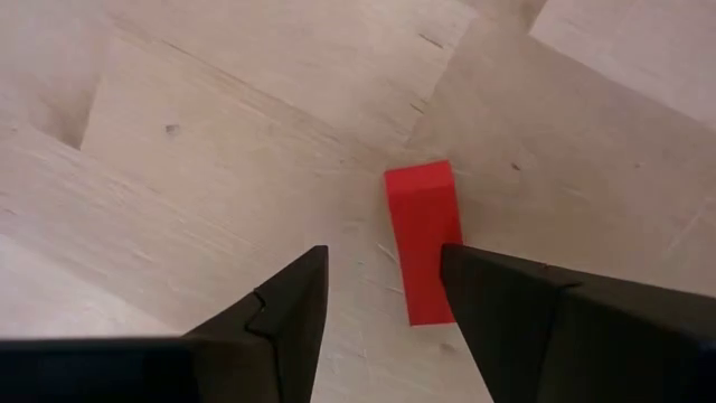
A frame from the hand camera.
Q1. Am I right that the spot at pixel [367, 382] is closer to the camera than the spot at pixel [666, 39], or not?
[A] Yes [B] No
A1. [B] No

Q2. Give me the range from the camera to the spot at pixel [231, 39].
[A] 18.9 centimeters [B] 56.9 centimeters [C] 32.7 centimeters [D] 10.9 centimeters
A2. [D] 10.9 centimeters

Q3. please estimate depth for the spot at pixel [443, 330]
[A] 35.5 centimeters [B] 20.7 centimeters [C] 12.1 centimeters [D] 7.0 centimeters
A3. [C] 12.1 centimeters

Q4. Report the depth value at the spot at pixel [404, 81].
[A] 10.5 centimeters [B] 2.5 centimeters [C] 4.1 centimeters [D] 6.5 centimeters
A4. [A] 10.5 centimeters

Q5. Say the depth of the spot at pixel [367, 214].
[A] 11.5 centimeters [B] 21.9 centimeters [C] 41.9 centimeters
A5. [A] 11.5 centimeters

